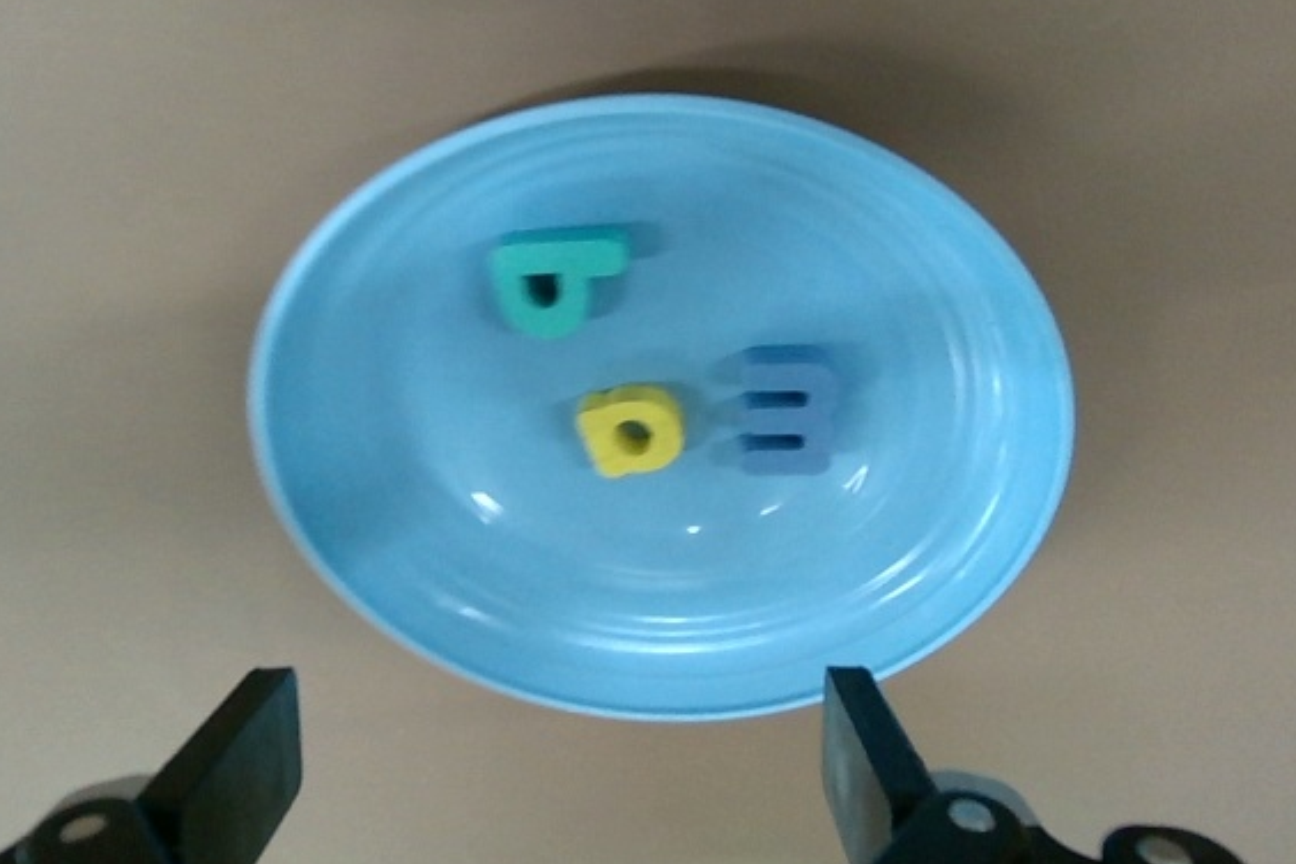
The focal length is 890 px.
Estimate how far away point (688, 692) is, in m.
0.271
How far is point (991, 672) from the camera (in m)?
0.291
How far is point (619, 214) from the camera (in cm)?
20.1
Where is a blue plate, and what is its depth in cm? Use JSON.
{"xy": [688, 591], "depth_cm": 26.4}
